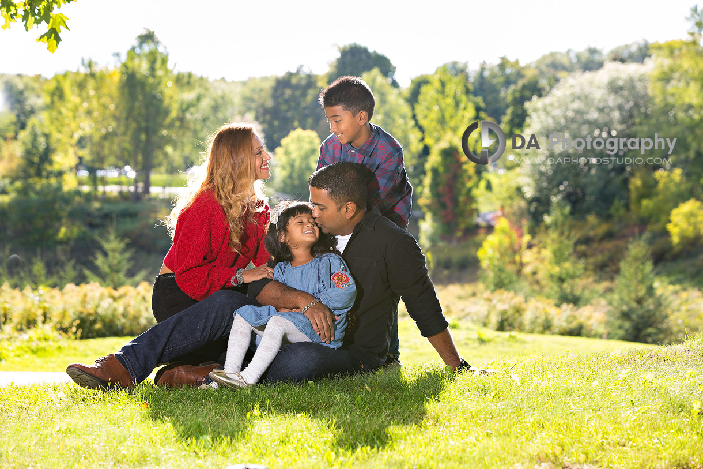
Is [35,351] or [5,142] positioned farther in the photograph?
[5,142]

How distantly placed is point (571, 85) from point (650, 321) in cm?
1878

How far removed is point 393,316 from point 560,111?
2618 centimetres

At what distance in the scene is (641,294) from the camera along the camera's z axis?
12969mm

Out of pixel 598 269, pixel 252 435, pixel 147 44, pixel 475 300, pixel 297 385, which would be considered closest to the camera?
pixel 252 435

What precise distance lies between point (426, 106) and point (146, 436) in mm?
35167

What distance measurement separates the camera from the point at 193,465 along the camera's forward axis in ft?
7.91

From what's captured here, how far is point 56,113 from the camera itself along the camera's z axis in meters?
36.9

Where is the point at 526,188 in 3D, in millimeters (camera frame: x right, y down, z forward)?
(8785, -2279, 28375)

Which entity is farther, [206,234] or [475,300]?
[475,300]

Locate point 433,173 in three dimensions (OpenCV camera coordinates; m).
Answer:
(4.17, -3.12, 28.97)

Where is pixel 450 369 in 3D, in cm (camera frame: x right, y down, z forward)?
(67, 91, 382)

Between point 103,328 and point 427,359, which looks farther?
point 103,328

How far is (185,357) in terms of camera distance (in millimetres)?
3941

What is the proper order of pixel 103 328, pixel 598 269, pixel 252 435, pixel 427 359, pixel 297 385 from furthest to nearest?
pixel 598 269
pixel 103 328
pixel 427 359
pixel 297 385
pixel 252 435

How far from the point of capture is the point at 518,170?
29188 mm

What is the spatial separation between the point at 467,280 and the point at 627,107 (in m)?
11.2

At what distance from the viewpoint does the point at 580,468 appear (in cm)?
238

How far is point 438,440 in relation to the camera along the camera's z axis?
2.66 meters

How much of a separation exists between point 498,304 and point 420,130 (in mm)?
30933

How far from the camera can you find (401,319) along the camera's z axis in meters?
12.8

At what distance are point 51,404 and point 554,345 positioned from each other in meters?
7.87

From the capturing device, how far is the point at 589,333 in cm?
1231
